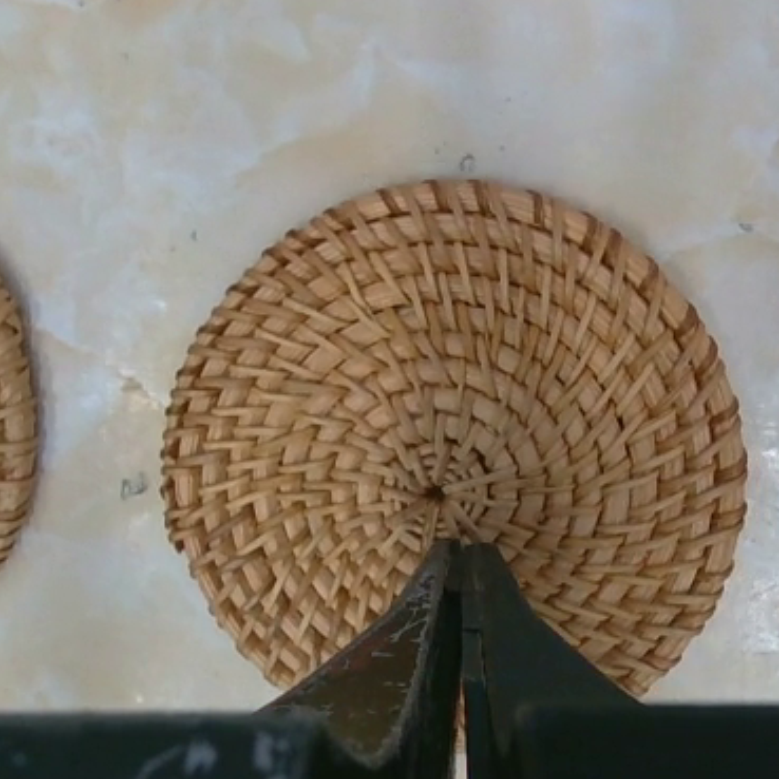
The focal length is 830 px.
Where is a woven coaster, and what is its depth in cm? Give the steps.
Position in the image: (450, 359)
Endpoints: (168, 431), (740, 441)
Apparent span = sqrt((740 - 168)**2 + (441 - 431)**2) = 572 px
Physical span ~ 10.3 cm
Distance from the camera = focal length * physical span / apparent span = 830 * 10.3 / 572 = 14.9 cm
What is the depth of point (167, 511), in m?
0.156
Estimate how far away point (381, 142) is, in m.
0.145
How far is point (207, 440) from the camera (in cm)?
15.2
